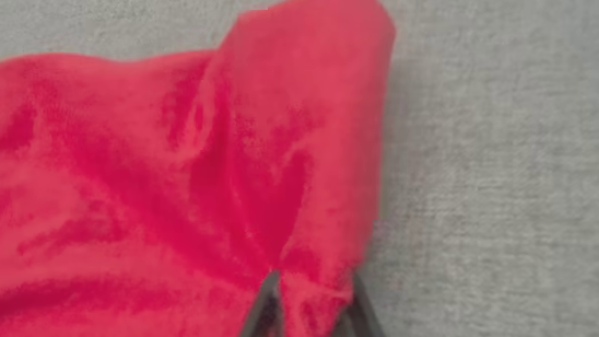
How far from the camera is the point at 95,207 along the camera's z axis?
0.397 feet

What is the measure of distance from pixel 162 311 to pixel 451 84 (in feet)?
0.248

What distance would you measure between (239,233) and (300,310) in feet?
0.096

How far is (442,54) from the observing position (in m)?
0.124

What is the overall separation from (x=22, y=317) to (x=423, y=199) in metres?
0.087

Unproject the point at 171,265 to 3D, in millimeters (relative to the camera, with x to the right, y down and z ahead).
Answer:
(-26, 20, 110)

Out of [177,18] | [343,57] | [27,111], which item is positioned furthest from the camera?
[177,18]

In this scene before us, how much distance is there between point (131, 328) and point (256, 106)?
0.050 m

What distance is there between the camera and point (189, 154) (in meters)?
0.114

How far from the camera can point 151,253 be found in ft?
0.368

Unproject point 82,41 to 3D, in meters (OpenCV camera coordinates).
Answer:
(-0.077, -0.045, 0.200)

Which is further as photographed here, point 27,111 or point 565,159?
point 27,111

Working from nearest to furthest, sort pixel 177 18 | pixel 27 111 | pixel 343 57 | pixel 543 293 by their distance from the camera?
pixel 543 293 → pixel 343 57 → pixel 27 111 → pixel 177 18

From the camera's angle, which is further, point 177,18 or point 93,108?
point 177,18

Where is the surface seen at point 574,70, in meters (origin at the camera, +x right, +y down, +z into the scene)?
(0.054, -0.019, 0.108)

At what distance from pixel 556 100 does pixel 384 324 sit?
0.054m

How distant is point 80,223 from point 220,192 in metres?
0.034

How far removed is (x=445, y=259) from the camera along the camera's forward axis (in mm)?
93

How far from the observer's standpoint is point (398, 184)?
0.107 metres

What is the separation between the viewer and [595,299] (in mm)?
81

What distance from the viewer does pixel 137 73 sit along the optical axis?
0.127m

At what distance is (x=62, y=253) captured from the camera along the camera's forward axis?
0.116 m

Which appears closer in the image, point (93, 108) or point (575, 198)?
point (575, 198)
